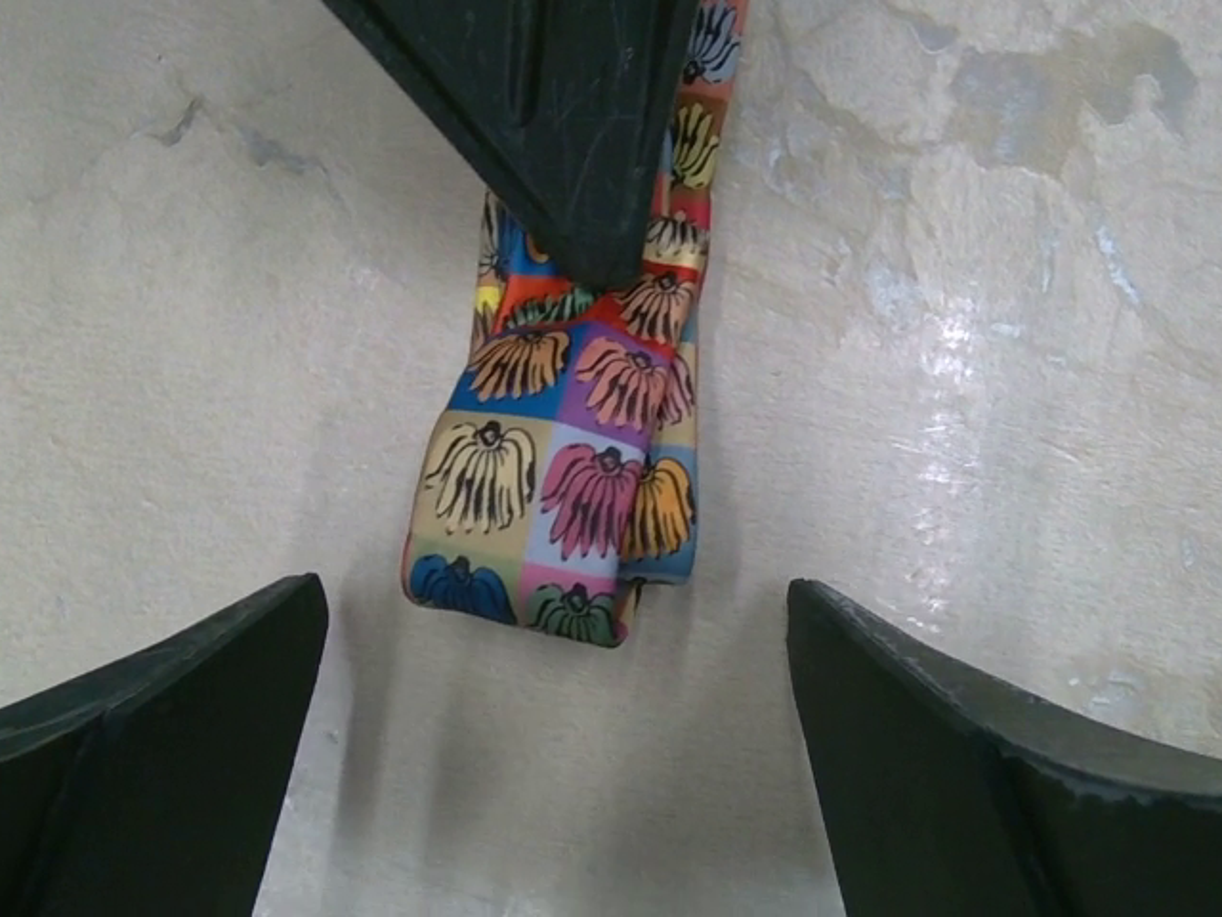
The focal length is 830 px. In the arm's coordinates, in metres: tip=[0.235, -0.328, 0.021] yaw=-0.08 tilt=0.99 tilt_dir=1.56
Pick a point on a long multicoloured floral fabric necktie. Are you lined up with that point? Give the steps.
Long multicoloured floral fabric necktie: at (550, 524)
Going straight down, the gripper lands at: (551, 597)
Error right in the image ≈ 0.003 m
Error up in the image ≈ 0.012 m
Image right, in the arm's axes = (cos(yaw), sin(yaw)) = (cos(-0.08), sin(-0.08)) = (0.997, -0.080)
Image up, in the arm's axes = (-sin(yaw), cos(yaw)) = (0.080, 0.997)
Move = error right × image right + error up × image up = 0.003 × (0.997, -0.080) + 0.012 × (0.080, 0.997) = (0.004, 0.012) m
New position = tip + move = (0.235, -0.328) + (0.004, 0.012) = (0.239, -0.316) m
Distance to move = √(0.004² + 0.012²) = 0.013 m
Lined up (within 0.02 m)? 0.013 < 0.02, so yes
